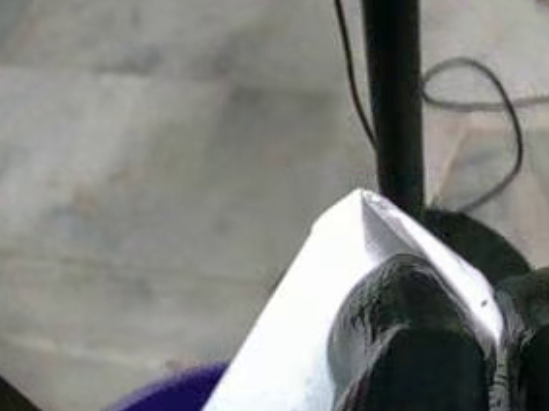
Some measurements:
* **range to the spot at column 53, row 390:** 0.84 metres
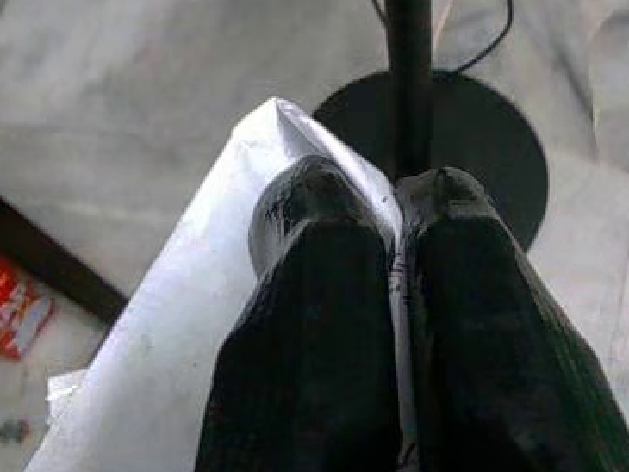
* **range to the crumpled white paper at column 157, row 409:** 0.09 metres
